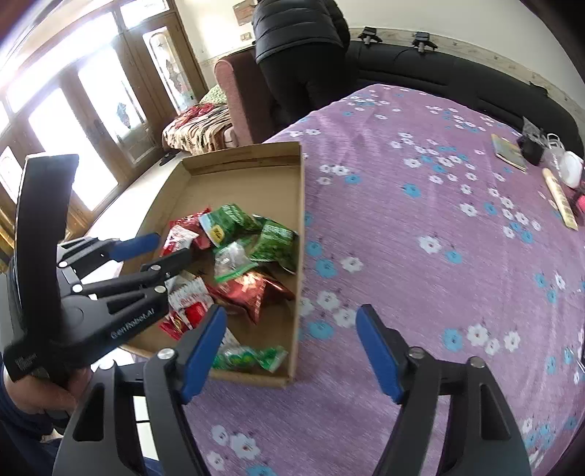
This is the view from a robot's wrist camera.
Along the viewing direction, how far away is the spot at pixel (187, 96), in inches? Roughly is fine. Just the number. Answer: 93
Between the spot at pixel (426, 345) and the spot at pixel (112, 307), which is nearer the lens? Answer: spot at pixel (112, 307)
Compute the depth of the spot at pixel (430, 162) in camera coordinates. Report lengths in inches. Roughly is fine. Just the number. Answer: 11
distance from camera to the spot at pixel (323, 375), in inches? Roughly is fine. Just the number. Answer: 6
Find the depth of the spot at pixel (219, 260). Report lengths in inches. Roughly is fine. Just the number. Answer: 8
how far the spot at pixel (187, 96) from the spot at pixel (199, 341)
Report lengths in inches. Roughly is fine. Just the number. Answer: 136
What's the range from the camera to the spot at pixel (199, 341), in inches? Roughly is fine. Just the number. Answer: 3
